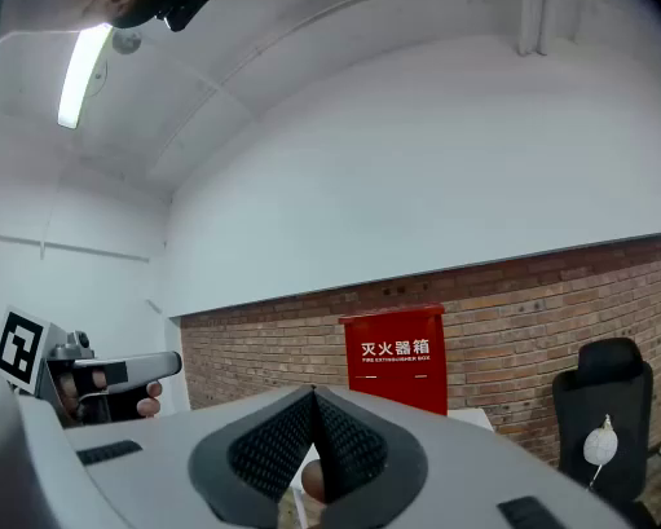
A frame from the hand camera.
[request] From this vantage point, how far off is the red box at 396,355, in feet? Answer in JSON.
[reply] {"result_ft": 1.9}
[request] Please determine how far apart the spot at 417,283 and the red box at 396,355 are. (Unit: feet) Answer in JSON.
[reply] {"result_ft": 1.5}
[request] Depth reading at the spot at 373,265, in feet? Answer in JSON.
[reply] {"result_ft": 3.0}
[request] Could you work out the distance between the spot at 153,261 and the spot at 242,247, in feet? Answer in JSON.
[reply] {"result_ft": 5.3}
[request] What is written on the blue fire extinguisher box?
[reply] The box is red, not blue; it reads 灭火器箱, "FIRE EXTINGUISHER BOX".
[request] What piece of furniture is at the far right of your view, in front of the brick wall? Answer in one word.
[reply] Chair
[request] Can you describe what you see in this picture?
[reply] My gripper jaws are in front of me in a white-walled room with a brick lower wall, a red fire extinguisher box, a black chair, and a hand holding a device with a black-and-white marker on the left.
